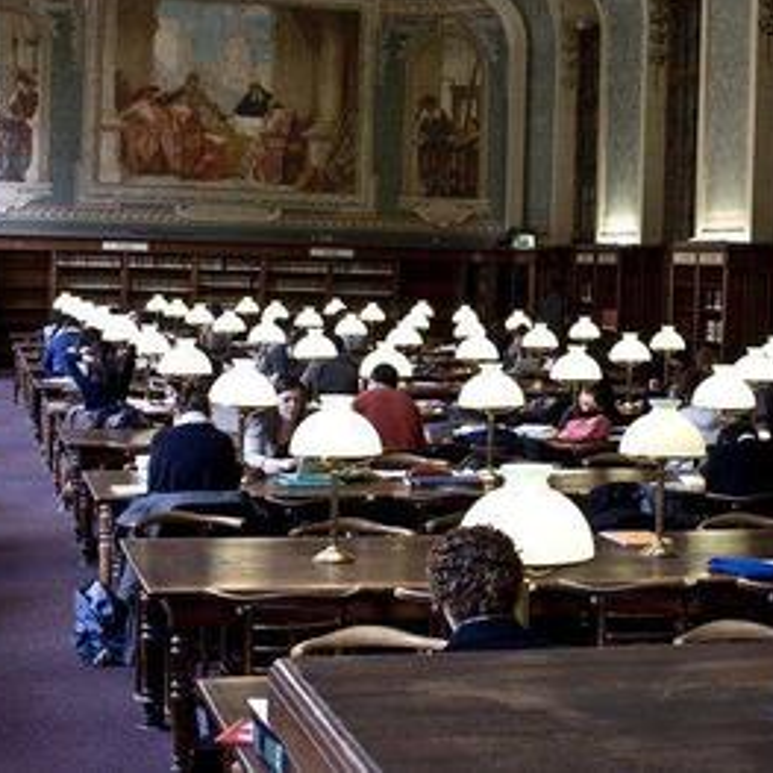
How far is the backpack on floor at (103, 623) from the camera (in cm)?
873.4
